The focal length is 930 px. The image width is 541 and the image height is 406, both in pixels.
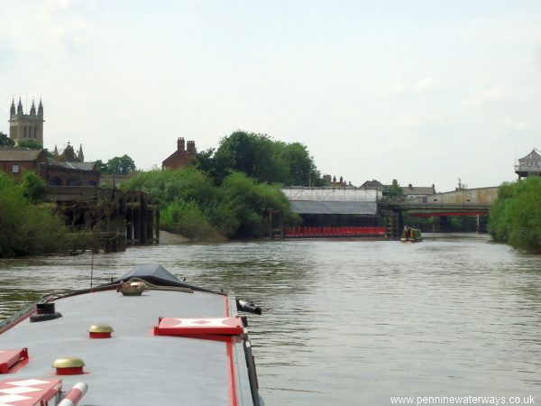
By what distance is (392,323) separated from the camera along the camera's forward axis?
1825 centimetres

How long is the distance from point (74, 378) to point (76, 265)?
107 feet

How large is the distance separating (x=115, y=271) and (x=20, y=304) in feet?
43.2

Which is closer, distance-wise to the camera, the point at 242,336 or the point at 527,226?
the point at 242,336

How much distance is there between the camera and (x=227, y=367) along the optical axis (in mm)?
7125

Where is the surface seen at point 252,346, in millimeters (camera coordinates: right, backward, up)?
(-275, -14547, -2253)

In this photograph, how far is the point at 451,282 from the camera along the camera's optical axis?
97.7 ft

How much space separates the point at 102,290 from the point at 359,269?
26.3 metres

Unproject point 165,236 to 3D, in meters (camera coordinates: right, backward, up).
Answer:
(-8.54, -75.50, -2.75)

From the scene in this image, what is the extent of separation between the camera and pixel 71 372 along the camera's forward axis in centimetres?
632

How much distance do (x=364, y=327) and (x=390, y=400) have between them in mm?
6415

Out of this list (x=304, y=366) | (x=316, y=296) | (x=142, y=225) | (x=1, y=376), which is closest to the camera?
(x=1, y=376)

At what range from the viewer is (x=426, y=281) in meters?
30.3

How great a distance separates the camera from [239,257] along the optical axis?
47781 mm

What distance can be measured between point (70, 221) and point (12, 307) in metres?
43.7

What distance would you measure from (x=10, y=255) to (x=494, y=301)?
2747cm

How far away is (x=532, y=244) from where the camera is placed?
181ft

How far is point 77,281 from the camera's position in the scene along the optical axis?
1120 inches

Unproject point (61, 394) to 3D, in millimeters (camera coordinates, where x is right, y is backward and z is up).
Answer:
(-1215, -5406, -1116)

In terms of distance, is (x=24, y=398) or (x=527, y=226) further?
(x=527, y=226)

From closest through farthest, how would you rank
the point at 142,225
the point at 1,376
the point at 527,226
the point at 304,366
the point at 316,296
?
the point at 1,376 → the point at 304,366 → the point at 316,296 → the point at 527,226 → the point at 142,225

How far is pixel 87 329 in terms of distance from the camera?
8.80m

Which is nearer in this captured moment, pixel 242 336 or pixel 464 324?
pixel 242 336
